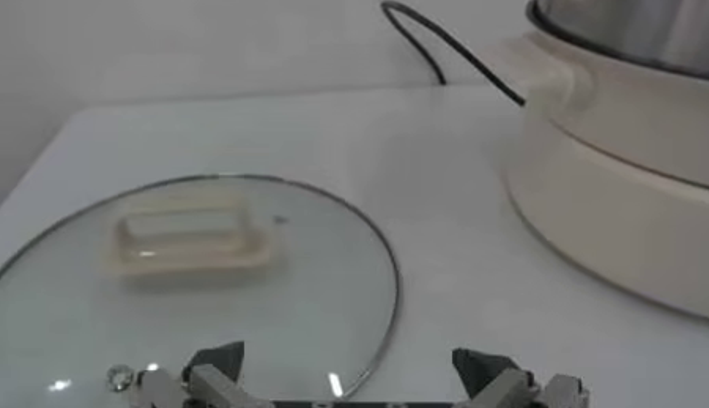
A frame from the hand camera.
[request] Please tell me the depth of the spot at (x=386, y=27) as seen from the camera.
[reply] 61.8 cm
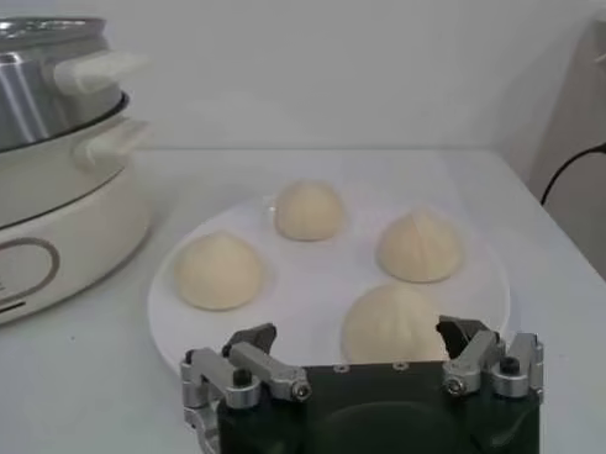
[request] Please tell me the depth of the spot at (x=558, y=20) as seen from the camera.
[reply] 57.7 cm
